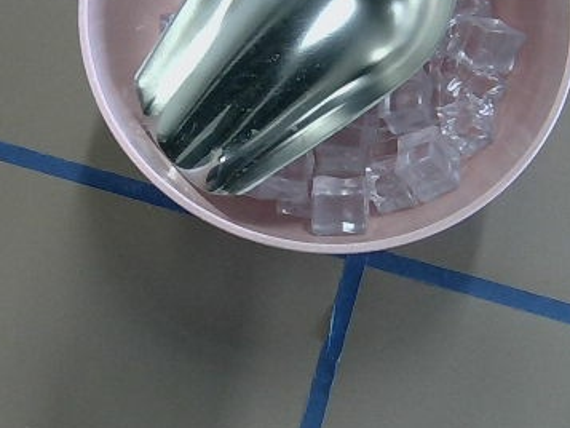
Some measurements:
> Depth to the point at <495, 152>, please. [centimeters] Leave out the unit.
32.1
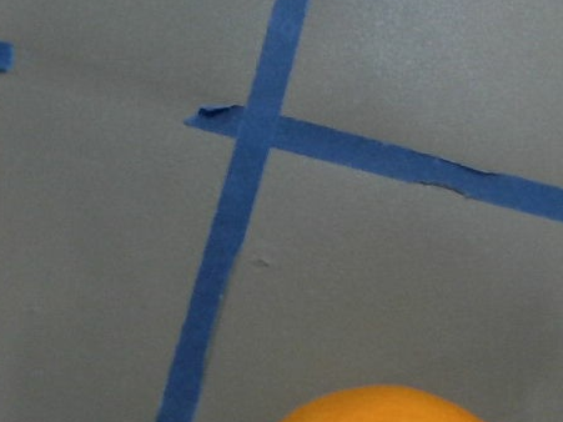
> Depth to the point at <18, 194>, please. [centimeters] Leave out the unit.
16.4
